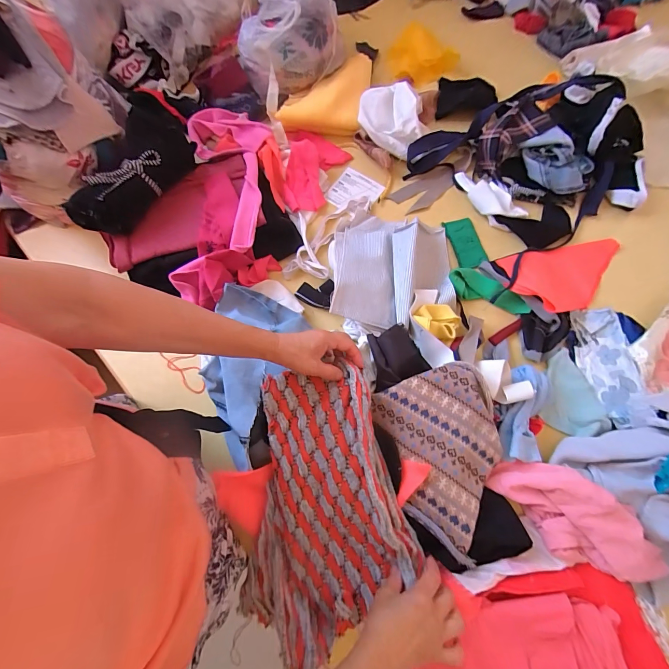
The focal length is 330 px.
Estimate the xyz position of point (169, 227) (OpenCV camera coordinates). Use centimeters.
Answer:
(-28.1, -18.3, 57.0)

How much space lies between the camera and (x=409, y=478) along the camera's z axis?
1.463 feet

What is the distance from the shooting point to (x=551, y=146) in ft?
1.907

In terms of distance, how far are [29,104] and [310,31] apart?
0.547 metres

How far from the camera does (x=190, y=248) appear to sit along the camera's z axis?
1.857ft

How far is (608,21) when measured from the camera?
68.9 centimetres

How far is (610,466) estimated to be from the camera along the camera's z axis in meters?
0.461

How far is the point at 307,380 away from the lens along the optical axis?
0.474 metres

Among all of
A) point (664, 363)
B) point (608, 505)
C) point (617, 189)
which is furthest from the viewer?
point (617, 189)

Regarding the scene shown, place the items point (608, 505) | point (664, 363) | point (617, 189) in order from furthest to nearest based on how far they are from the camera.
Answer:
point (617, 189) → point (664, 363) → point (608, 505)

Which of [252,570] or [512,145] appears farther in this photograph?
[512,145]

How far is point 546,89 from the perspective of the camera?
0.613 meters

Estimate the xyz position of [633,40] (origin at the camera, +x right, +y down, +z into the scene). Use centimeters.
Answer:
(57.7, -56.7, 64.2)

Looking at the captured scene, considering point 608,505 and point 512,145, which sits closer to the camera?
point 608,505

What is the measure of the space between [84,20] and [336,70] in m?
0.528

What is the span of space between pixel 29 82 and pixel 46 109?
3.2cm

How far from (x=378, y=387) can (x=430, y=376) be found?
8.3 cm

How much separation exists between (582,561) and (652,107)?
79.9cm

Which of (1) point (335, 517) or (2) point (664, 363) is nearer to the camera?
(1) point (335, 517)

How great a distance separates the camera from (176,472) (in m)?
0.327

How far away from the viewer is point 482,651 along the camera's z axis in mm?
407

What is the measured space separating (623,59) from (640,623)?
0.913 m

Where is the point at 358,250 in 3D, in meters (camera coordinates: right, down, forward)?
(0.043, -0.149, 0.590)
